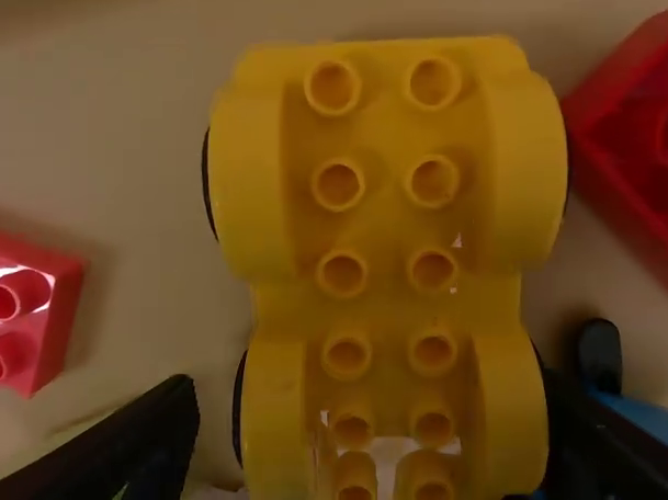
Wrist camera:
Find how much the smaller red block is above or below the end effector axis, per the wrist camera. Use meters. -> up: 0.015
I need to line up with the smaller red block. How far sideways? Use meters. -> left: 0.075
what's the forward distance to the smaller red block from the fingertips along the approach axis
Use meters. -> 0.010
